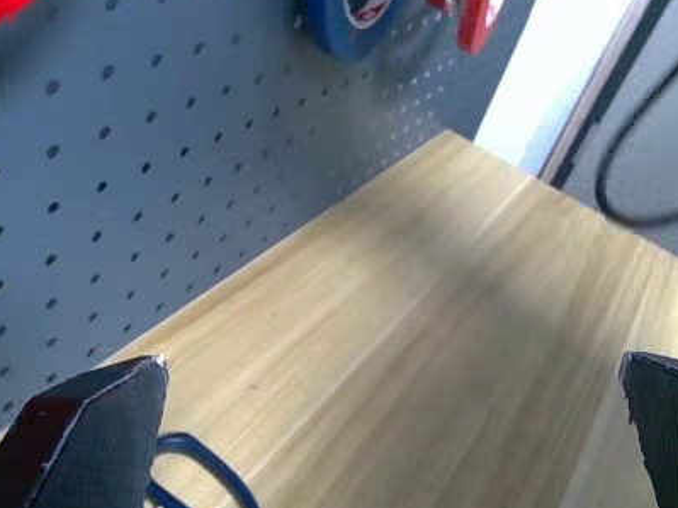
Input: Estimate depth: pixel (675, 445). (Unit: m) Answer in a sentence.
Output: The camera is 0.088m from pixel (675, 445).
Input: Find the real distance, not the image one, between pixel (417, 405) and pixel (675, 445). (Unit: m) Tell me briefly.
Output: 0.296m
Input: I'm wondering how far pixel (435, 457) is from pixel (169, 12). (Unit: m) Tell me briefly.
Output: Just about 0.251m.
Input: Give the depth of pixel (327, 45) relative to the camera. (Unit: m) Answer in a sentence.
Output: I'd estimate 0.347m.
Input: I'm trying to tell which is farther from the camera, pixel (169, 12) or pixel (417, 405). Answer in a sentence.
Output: It would be pixel (417, 405).
